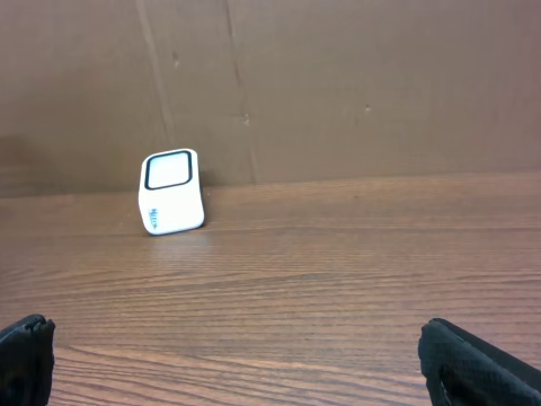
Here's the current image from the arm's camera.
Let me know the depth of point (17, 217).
~0.659 meters.
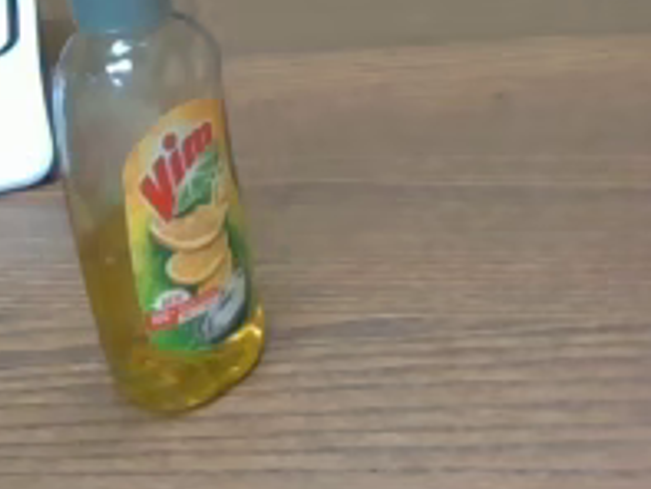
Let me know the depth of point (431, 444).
~0.359 meters.
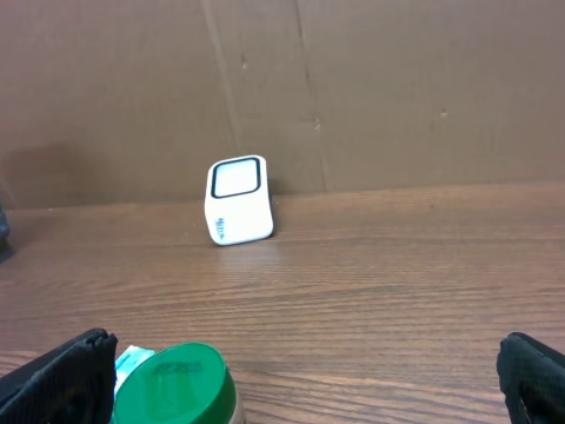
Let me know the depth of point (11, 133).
~0.826 meters.
